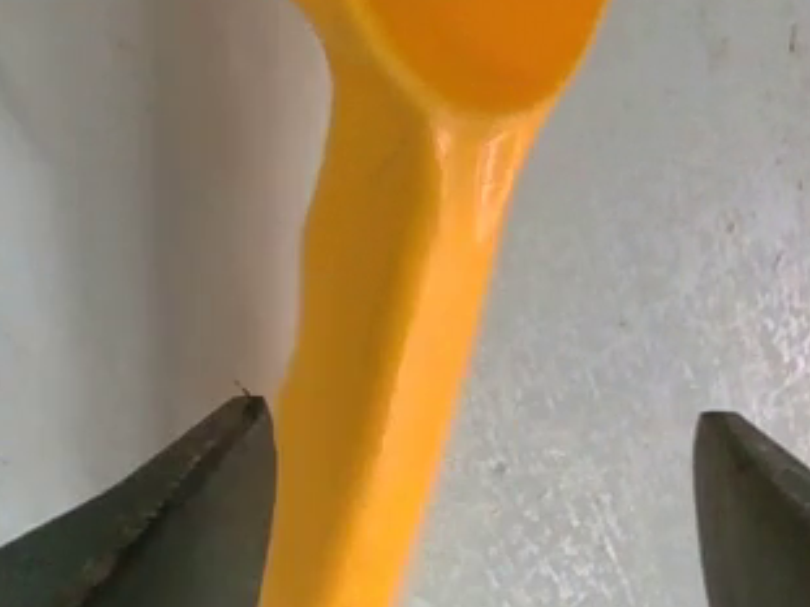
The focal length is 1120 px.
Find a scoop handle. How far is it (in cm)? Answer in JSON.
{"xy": [373, 405], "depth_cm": 15.9}
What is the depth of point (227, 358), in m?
0.19
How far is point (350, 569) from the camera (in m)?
0.17
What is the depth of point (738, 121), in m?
0.24
